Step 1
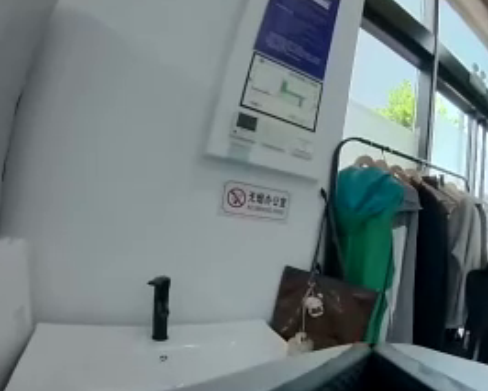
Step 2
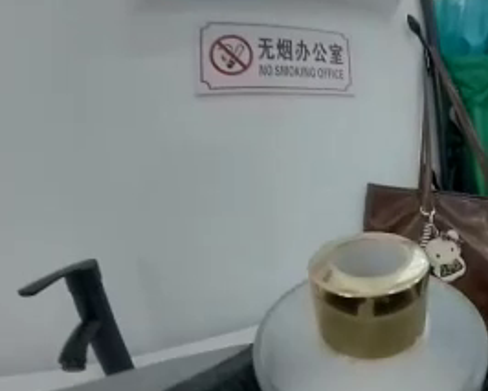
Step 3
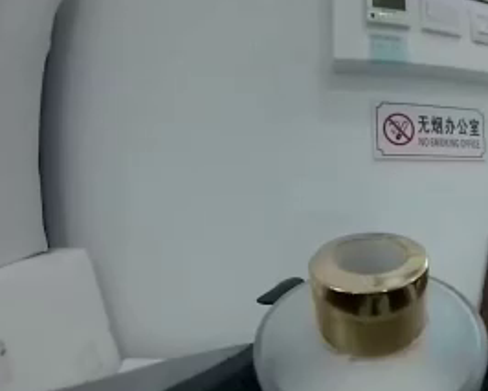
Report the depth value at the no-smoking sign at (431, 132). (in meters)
From the lens, the no-smoking sign at (431, 132) is about 0.442 meters away.
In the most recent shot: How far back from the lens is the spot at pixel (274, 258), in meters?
The spot at pixel (274, 258) appears at a camera distance of 0.511 meters.
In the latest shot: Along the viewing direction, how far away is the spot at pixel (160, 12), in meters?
The spot at pixel (160, 12) has a depth from the camera of 0.552 meters.
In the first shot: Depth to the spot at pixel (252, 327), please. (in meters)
The estimated depth of the spot at pixel (252, 327) from the camera is 0.914 meters.
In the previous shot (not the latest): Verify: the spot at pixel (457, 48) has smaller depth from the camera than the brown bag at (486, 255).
no
